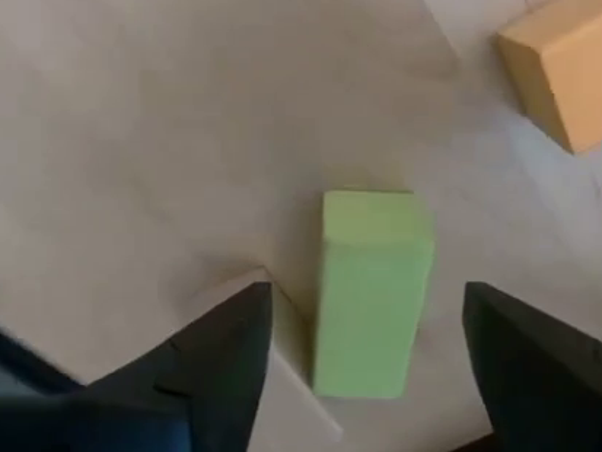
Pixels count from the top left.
Q1. How much distance separates the camera from point (x=190, y=22)?
A. 12.4 cm
B. 7.4 cm
C. 4.4 cm
A1. A

Q2. Less than 10 cm between the lens and point (x=541, y=387)?
A. Yes
B. No
A2. A

Q3. What's the distance from my viewpoint to point (x=535, y=38)?
A. 10.5 cm
B. 21.0 cm
A3. A

Q4. Please determine how far apart point (x=190, y=22) and point (x=338, y=9) are.
A. 0.9 cm
B. 1.4 cm
C. 2.4 cm
D. 3.9 cm
A4. D

Q5. Please tell me the depth of point (x=303, y=331) as seen from the camera.
A. 10.1 cm
B. 29.3 cm
C. 5.9 cm
D. 17.2 cm
A5. D

Q6. Camera-to-point (x=131, y=131) range?
A. 40.3 cm
B. 23.8 cm
C. 8.3 cm
D. 14.0 cm
A6. D

